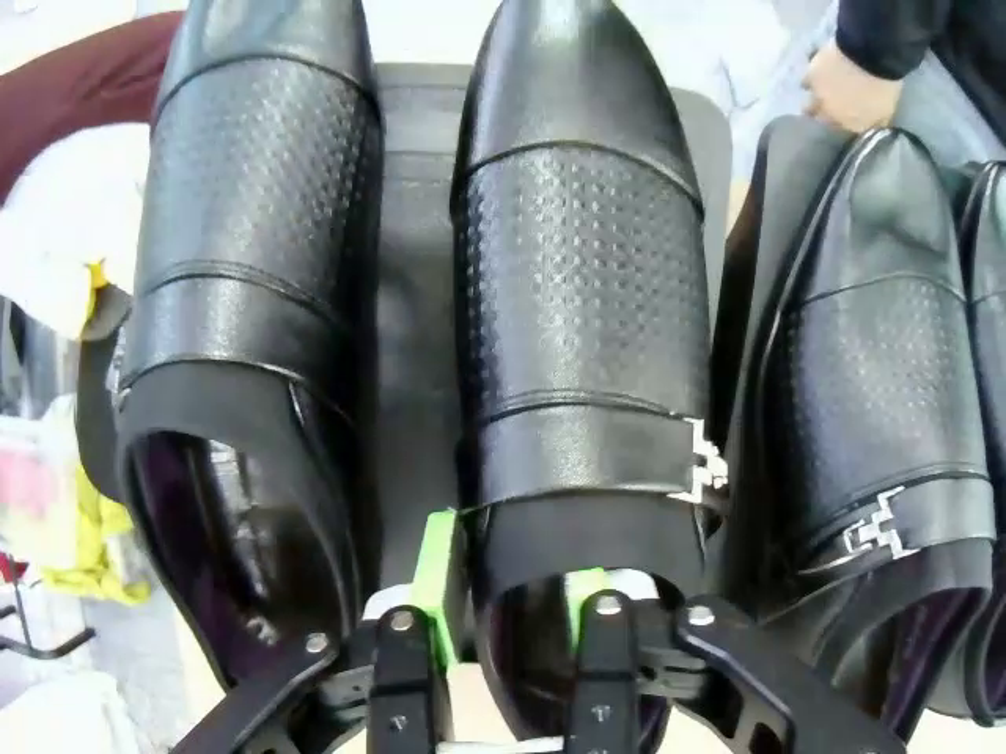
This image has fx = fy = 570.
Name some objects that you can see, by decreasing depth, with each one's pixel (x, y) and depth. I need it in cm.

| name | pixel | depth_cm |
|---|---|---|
| yellow cloth | [99, 519] | 105.6 |
| white plastic bag | [38, 457] | 100.7 |
| black mat | [95, 415] | 77.7 |

